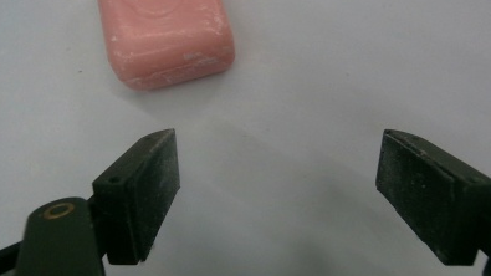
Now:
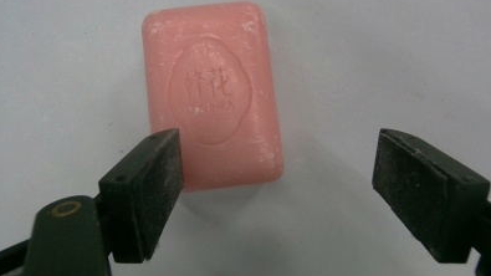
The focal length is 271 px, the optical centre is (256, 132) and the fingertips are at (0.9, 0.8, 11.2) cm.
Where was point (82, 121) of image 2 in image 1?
[41, 50]
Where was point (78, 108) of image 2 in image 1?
[37, 39]
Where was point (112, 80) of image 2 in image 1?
[69, 12]
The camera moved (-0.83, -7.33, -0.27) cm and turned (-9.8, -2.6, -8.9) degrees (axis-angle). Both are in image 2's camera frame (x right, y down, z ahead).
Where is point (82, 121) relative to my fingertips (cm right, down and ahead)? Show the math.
Match in image 1: (41, 50)
Lens distortion: small
With the camera's turn undone = (41, 50) rotated by (9.8, 2.6, 8.9) degrees = (64, -34)
Disparity in y = -34 - 121 = -155 px
Pixels from centre = -34 - 132 = -166 px
Depth = (focal length · move down - pixels from centre · move ahead) / disparity = (271 · (-7.33) - (-166) · (-0.27)) / (-155) = (-1986.43 - 44.82) / (-155) = -2031.25 / (-155) = 13.1 cm
Right of the camera = (x - centre x) · depth / focal length = (82 - 256) · 13.1 / 271 = -8.4 cm
Down from the camera = (y - centre y) · depth / focal length = (121 - 132) · 13.1 / 271 = -0.5 cm
Offset = (right, down, depth) - fingertips = (-8.4, -0.5, 13.1) - (0.9, 0.8, 11.2) = (-9.3, -1.3, 1.9) cm
Between the fingers? no
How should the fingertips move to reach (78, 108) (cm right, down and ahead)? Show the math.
Match in image 1: (37, 39)
Lens distortion: small
With the camera's turn undone = (37, 39) rotated by (9.8, 2.6, 8.9) degrees = (60, -47)
Disparity in y = -47 - 108 = -155 px
Pixels from centre = -47 - 132 = -179 px
Depth = (focal length · move down - pixels from centre · move ahead) / disparity = (271 · (-7.33) - (-179) · (-0.27)) / (-155) = (-1986.43 - 48.33) / (-155) = -2034.76 / (-155) = 13.1 cm
Right of the camera = (x - centre x) · depth / focal length = (78 - 256) · 13.1 / 271 = -8.6 cm
Down from the camera = (y - centre y) · depth / focal length = (108 - 132) · 13.1 / 271 = -1.2 cm
Offset = (right, down, depth) - fingertips = (-8.6, -1.2, 13.1) - (0.9, 0.8, 11.2) = (-9.5, -2.0, 1.9) cm
Between the fingers? no
